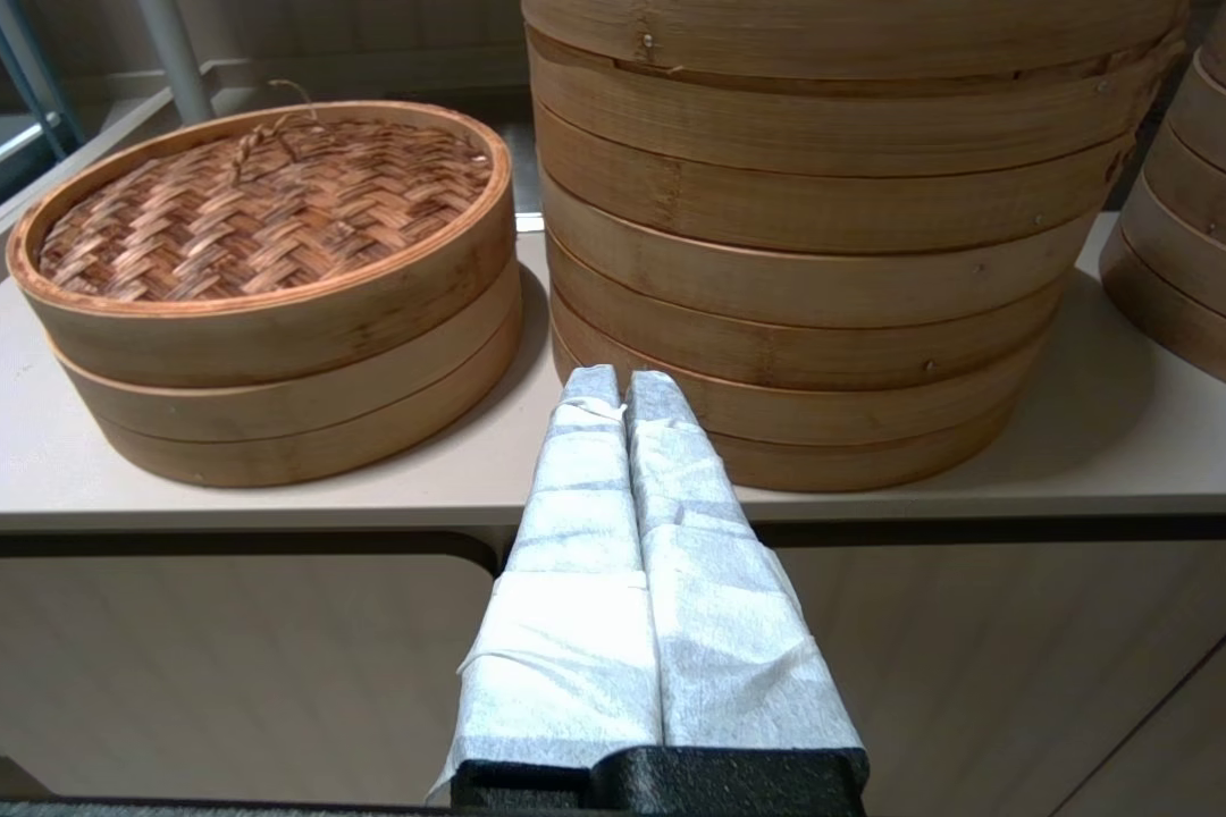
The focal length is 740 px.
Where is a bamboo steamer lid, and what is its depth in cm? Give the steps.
Position in the image: (290, 234)
Edges: (26, 294), (511, 197)
Size in the image = √((511 - 26)² + (294 - 197)²) = 495 px
Actual size ≈ 23.7 cm
Depth = focal length · actual size / size in the image = 740 · 23.7 / 495 = 35.4 cm
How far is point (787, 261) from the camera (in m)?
0.282
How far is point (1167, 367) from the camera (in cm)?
39.8
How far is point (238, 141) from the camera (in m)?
0.470
